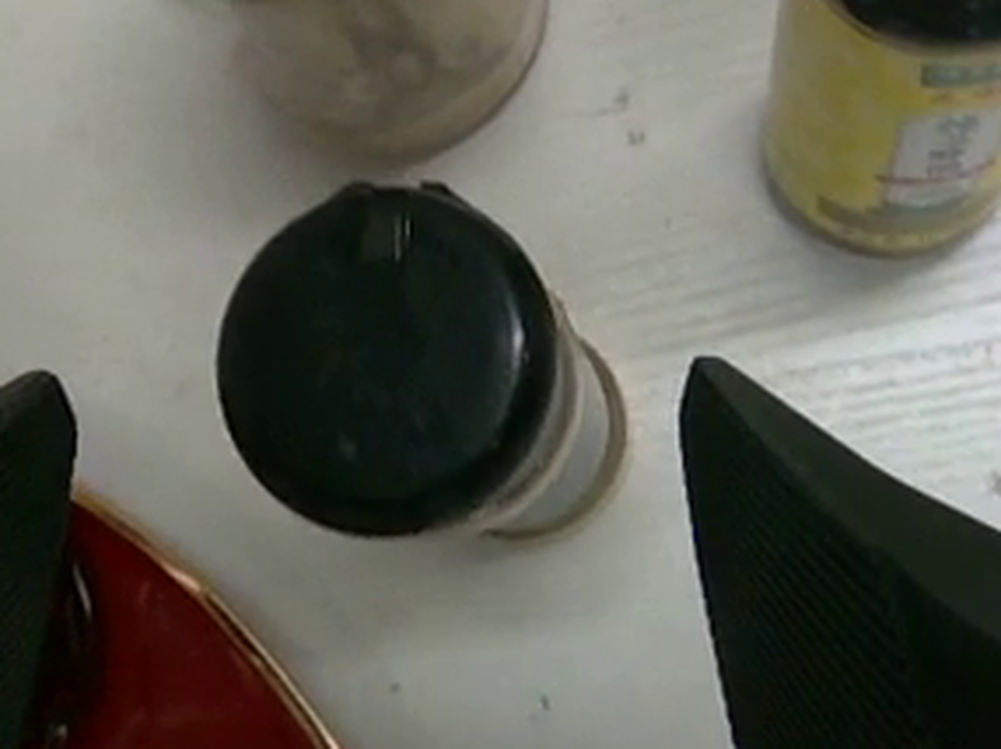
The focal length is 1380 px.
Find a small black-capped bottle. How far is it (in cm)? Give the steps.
Pixel: (407, 383)
Opposite edges: (421, 187), (421, 530)
Apparent size = 530 - 187 = 343 px
Real size ≈ 4.0 cm
Distance from the camera = focal length * real size / apparent size = 1380 * 4.0 / 343 = 16.1 cm
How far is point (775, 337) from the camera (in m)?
0.251
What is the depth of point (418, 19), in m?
0.225
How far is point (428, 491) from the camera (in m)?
0.154
